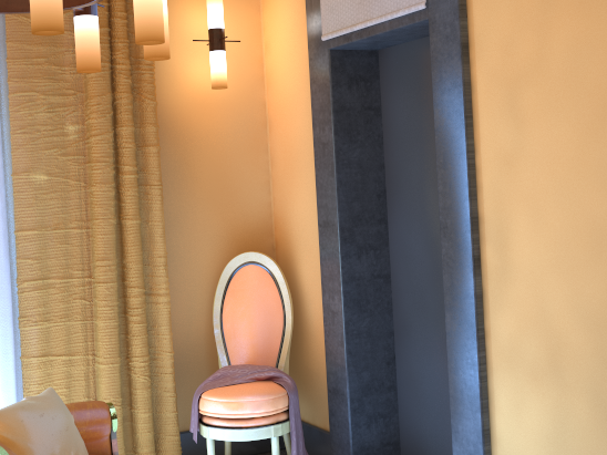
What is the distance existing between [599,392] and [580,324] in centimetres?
24

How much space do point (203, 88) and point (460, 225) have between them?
6.54ft

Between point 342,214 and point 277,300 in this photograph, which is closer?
point 342,214

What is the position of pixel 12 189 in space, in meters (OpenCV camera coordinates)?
(-1.44, -0.19, 4.86)

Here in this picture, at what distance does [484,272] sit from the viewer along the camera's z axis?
393 centimetres

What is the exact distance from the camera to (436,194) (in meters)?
4.61

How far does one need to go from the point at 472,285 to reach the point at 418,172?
3.08 feet

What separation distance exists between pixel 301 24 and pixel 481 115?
158cm

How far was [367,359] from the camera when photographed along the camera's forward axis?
4958 mm

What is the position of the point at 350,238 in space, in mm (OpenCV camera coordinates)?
(235, 54, 4904)

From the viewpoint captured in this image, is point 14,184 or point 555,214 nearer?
point 555,214

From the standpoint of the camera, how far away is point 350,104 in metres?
4.89

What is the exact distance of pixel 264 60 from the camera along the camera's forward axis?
18.2 ft

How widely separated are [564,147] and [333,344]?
192 centimetres

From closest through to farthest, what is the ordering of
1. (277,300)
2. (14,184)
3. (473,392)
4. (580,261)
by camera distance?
(580,261) < (473,392) < (14,184) < (277,300)

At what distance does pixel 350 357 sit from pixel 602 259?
182 centimetres

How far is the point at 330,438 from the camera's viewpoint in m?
5.10

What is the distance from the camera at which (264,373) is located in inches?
197

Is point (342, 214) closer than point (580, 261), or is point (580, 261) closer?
point (580, 261)

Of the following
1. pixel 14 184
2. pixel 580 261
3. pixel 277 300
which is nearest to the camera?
pixel 580 261

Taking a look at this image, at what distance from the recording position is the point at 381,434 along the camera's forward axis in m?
5.00

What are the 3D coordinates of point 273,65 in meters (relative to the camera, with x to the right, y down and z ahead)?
(-0.17, -0.91, 5.47)

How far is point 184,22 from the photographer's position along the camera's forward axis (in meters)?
5.34
